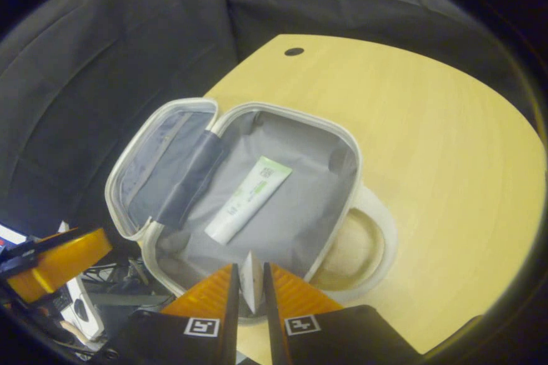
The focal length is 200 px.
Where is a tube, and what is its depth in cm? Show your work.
Location: (248, 200)
Edge pixels: (234, 190), (259, 209)
Span in the image = √((259 − 234)² + (209 − 190)²) = 31 px
Actual span ≈ 4.2 cm
Distance from the camera = focal length × actual span / span in the image = 200 × 4.2 / 31 = 27.1 cm
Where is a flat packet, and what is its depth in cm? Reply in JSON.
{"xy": [250, 280], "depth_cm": 11.7}
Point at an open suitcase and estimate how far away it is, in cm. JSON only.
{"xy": [248, 112], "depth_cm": 28.0}
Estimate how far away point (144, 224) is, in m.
0.250
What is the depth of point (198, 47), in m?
0.805
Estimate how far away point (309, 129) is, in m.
0.225
